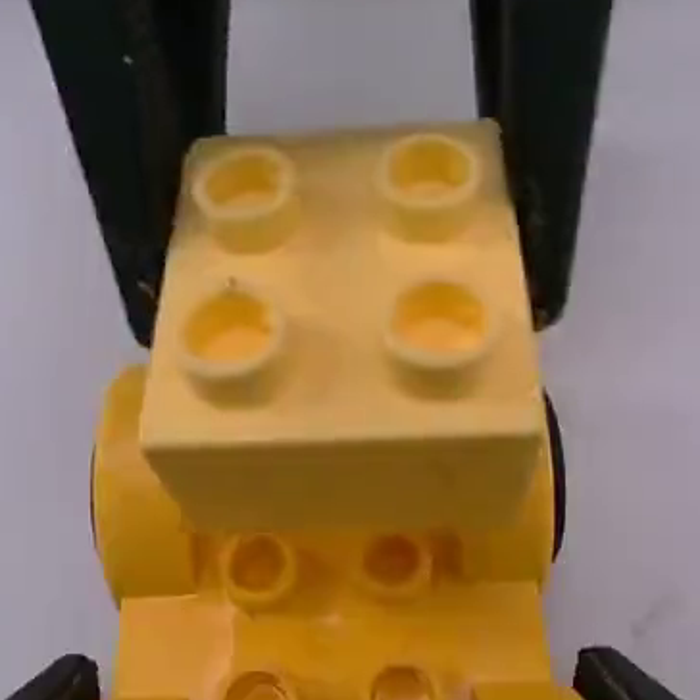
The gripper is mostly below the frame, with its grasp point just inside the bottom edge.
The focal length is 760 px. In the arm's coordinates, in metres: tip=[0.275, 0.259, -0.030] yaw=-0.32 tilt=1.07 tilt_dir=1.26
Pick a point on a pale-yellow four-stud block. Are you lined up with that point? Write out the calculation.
Pale-yellow four-stud block: pixel (339, 477)
Going straight down, the gripper lands at: (342, 694)
Offset right in the picture ≈ 0.001 m
Offset up in the picture ≈ 0.007 m
Picture right, in the arm's axes = (cos(yaw), sin(yaw)) = (cos(-0.32), sin(-0.32)) = (0.949, -0.315)
Picture up, in the arm's axes = (-sin(yaw), cos(yaw)) = (0.315, 0.949)
Move = offset right × picture right + offset up × picture up = 0.001 × (0.949, -0.315) + 0.007 × (0.315, 0.949) = (0.003, 0.006) m
New position = tip + move = (0.275, 0.259) + (0.003, 0.006) = (0.278, 0.265) m
Distance to move = √(0.003² + 0.006²) = 0.007 m
Lined up (within 0.02 m)? 0.007 < 0.02, so yes
